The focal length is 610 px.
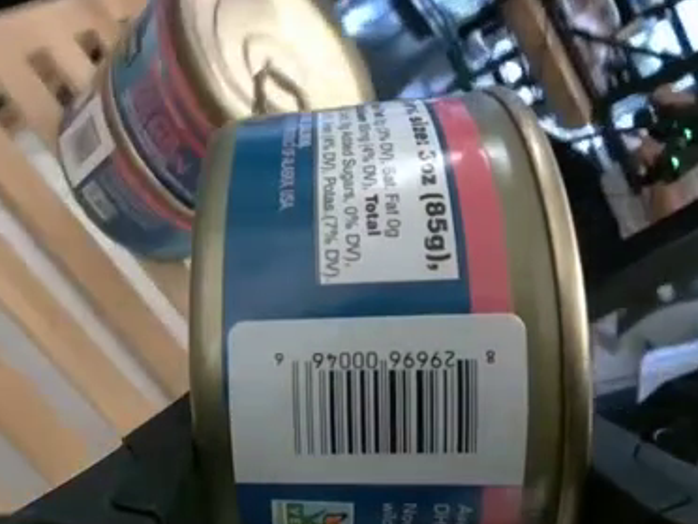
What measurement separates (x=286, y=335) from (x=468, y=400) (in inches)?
0.82

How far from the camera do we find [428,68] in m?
2.628

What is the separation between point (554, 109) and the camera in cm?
171.0

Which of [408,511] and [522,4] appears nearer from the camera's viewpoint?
[408,511]

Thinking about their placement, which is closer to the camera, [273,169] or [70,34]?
[273,169]

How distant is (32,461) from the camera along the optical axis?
168mm

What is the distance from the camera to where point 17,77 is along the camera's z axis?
0.200 meters

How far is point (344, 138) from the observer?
0.080m

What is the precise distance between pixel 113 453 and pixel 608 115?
6.402 ft

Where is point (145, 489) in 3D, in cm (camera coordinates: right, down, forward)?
(-2.1, 2.4, 6.1)

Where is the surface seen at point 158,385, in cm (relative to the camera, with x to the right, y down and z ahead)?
(-6.9, 4.5, 21.4)

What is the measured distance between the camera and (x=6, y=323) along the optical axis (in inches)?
6.95

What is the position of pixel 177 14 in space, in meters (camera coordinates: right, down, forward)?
(-0.048, -0.068, 0.167)

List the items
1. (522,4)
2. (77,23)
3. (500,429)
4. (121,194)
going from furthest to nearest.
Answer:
(522,4), (77,23), (121,194), (500,429)

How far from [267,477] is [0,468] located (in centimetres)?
14.0

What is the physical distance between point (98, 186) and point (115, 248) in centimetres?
2.6

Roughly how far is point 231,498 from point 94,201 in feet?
0.523

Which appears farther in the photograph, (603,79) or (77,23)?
(603,79)

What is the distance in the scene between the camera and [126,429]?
0.642 feet

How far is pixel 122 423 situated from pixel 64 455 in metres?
0.022

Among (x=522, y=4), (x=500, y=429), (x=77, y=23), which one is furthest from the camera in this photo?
(x=522, y=4)

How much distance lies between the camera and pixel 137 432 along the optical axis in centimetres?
7.5

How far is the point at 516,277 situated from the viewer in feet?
0.221
